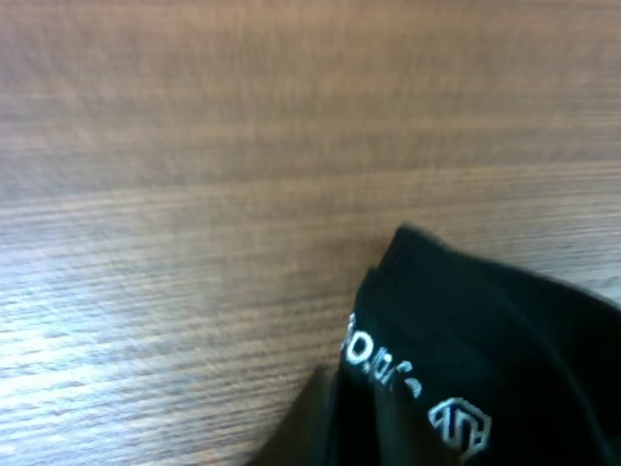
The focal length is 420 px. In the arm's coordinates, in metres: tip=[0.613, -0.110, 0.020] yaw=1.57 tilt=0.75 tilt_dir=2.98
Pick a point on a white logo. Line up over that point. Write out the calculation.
White logo: at (461, 422)
Spot straight below the gripper: (344, 377)
Error right in the picture ≈ 0.031 m
Error up in the picture ≈ -0.011 m
Picture right, in the arm's axes = (cos(yaw), sin(yaw)) = (cos(1.57), sin(1.57)) = (0.001, 1.000)
Picture up, in the arm's axes = (-sin(yaw), cos(yaw)) = (-1.000, 0.001)
Move = error right × picture right + error up × picture up = 0.031 × (0.001, 1.000) + (-0.011) × (-1.000, 0.001) = (0.011, 0.031) m
Target = tip + move = (0.613, -0.110) + (0.011, 0.031) = (0.624, -0.079) m
Length of the move = √(0.011² + 0.031²) = 0.033 m
Lined up already (within 0.02 m)? 0.033 ≥ 0.02, so no
